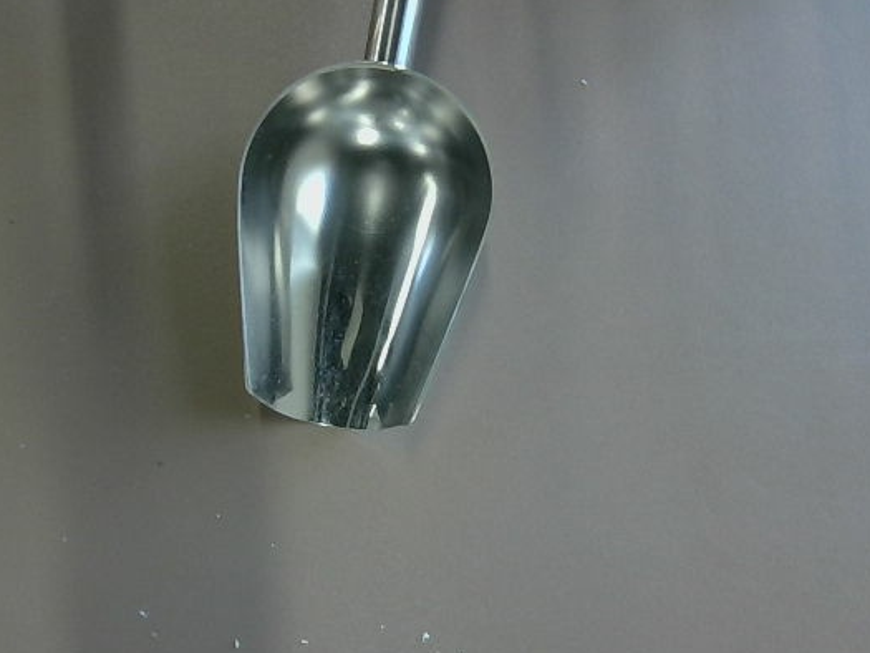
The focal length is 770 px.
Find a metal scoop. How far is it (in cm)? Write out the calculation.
Location: (362, 287)
Edge pixels: (241, 167), (489, 167)
Span in the image = 489 - 241 = 248 px
Actual span: about 9.3 cm
Depth = focal length * actual span / span in the image = 770 * 9.3 / 248 = 28.9 cm
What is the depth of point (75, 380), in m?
0.330
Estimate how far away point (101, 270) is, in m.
0.330
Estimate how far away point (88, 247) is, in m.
0.331
